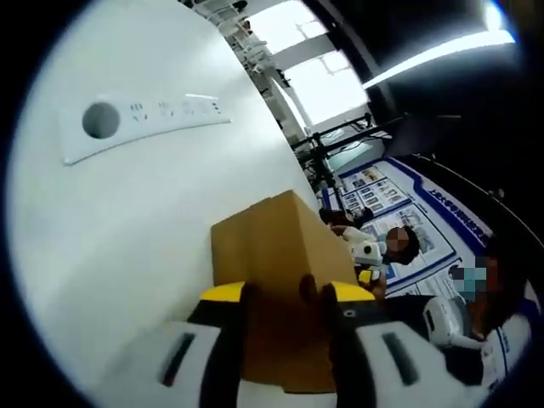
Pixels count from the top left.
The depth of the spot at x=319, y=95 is 148.2in.
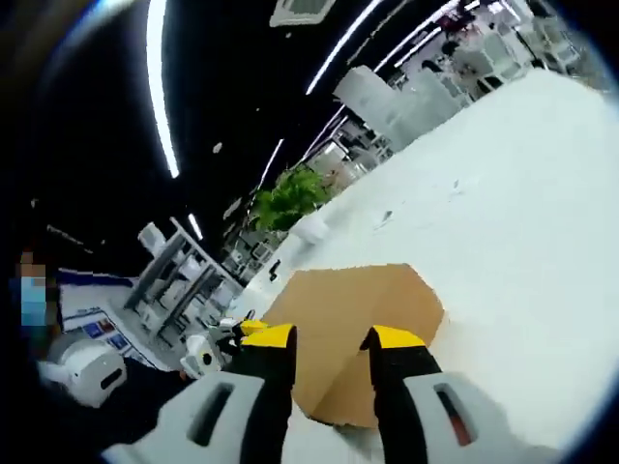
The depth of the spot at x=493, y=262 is 5.0in.
